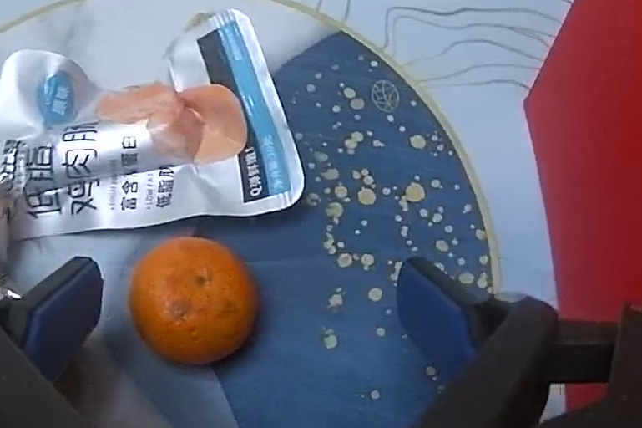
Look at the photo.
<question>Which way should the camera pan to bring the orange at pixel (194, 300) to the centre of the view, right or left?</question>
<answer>left</answer>
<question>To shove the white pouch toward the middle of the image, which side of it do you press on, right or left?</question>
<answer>left</answer>
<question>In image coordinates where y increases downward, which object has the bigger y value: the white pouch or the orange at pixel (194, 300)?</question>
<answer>the orange</answer>
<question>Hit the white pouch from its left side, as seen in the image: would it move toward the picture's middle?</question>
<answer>yes</answer>
